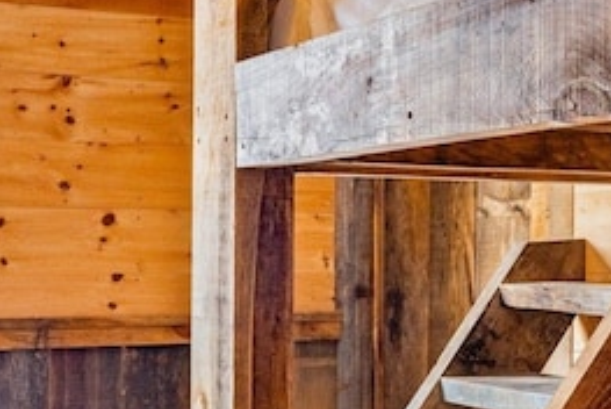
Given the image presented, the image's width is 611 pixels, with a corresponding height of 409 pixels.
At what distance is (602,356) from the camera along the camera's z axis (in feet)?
7.39

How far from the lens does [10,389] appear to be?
3.24 m

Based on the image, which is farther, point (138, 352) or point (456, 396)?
point (138, 352)

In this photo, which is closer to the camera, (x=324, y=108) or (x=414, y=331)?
(x=324, y=108)

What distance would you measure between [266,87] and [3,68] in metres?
1.62

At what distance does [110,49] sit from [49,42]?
6.1 inches

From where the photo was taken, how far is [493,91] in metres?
1.33

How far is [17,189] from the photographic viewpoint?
3.26m

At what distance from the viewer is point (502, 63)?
132 cm

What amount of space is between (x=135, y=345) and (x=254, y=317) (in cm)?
153

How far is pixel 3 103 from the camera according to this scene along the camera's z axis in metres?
3.26

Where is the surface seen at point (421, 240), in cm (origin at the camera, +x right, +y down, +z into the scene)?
(31, 10, 357)

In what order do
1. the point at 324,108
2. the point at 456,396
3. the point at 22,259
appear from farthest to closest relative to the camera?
the point at 22,259, the point at 456,396, the point at 324,108

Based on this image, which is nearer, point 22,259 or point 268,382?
point 268,382

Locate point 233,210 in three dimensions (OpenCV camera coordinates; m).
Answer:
(-0.10, 0.01, 1.88)

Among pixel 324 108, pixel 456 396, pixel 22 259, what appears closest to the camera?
pixel 324 108

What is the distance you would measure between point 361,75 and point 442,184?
2.03 meters

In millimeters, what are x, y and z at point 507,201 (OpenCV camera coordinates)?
(492, -8, 3230)

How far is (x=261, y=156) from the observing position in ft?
5.96

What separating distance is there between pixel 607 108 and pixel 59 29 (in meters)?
2.37

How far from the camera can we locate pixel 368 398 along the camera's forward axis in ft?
11.8

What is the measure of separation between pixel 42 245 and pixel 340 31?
1.79m

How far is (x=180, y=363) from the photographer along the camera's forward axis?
343cm
